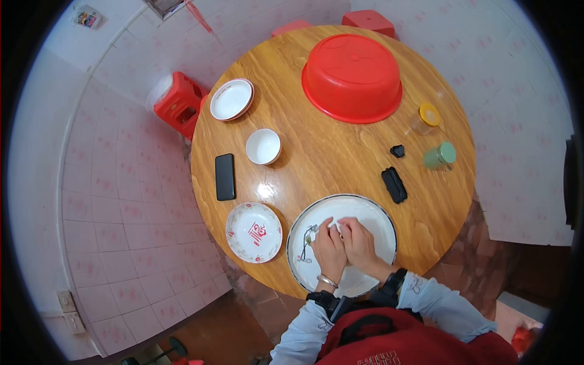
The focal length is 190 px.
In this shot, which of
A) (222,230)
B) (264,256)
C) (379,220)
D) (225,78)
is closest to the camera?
(379,220)

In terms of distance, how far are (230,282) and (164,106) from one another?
60.39 inches

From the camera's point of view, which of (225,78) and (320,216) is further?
(225,78)

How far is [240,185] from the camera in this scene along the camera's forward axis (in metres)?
0.641

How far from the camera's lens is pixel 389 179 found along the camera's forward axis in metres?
0.535

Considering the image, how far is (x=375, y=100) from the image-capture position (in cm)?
50.6

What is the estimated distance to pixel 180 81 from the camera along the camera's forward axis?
1.093 m

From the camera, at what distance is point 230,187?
2.097 ft

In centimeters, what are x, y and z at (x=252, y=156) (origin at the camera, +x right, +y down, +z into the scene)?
(-13.2, -8.4, 58.4)

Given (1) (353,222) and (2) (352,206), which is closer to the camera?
(1) (353,222)

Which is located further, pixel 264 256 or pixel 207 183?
pixel 207 183

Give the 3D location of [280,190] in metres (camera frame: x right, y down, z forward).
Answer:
(-0.046, 0.025, 0.613)

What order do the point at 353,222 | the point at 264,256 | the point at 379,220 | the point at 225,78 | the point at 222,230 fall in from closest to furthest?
the point at 353,222, the point at 379,220, the point at 264,256, the point at 222,230, the point at 225,78

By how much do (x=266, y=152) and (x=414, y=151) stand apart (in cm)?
50.6

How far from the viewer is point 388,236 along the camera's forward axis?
50.3cm

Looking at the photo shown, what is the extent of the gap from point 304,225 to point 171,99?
1.336 m

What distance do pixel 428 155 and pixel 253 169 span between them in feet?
2.062

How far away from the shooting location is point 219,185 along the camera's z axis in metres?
0.655

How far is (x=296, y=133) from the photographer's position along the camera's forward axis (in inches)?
24.69

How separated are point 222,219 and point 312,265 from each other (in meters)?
0.359

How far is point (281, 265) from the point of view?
58.1cm

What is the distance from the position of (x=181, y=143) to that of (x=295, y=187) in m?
1.662

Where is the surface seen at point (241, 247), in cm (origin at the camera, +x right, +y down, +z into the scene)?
(-18.5, 22.2, 60.6)
